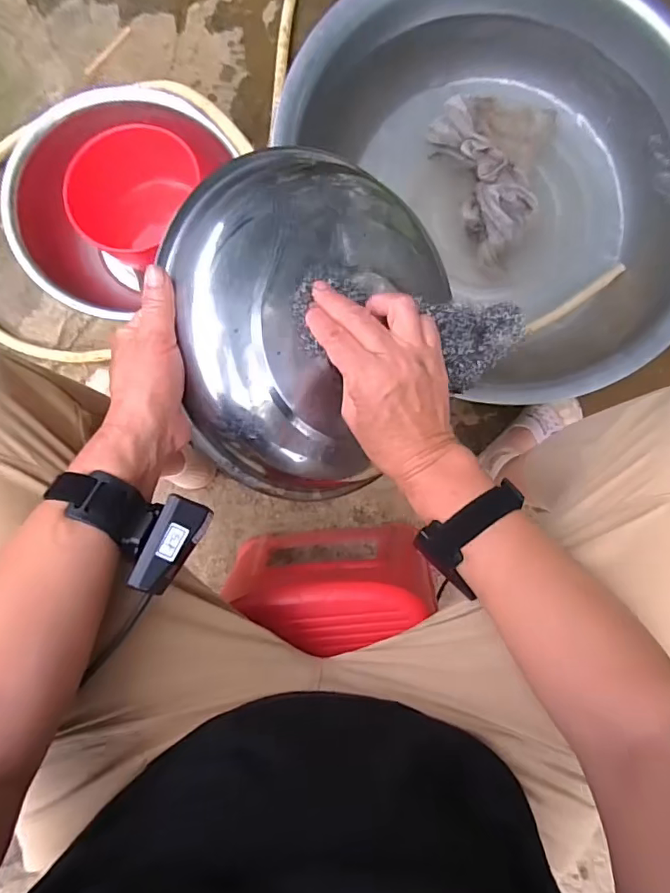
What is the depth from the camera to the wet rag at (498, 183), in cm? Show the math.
Edges: (490, 97), (490, 268)
Actual span across the view ≈ 26.7 cm
Span in the image = 268 - 97 = 171 px
Focal length ≈ 520 px
Distance = focal length · actual span / span in the image = 520 · 26.7 / 171 = 81.2 cm
